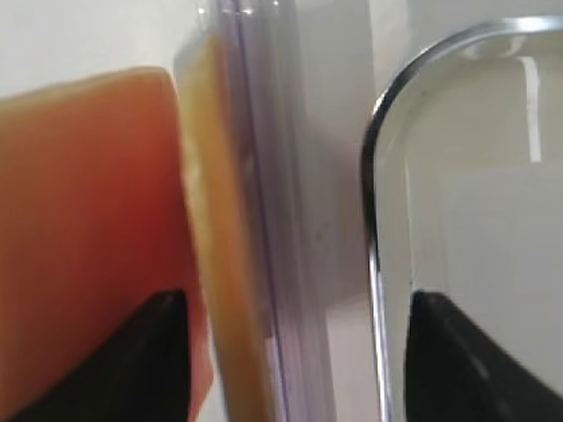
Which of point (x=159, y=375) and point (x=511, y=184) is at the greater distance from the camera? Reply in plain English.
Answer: That would be point (x=511, y=184).
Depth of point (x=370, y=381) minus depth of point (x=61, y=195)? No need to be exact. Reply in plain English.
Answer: 9 cm farther.
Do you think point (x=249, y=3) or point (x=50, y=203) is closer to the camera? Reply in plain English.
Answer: Going with point (x=50, y=203).
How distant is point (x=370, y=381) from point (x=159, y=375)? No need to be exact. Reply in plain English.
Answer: Straight line: 10 cm.
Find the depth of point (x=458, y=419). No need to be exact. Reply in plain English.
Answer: About 9 cm from the camera.
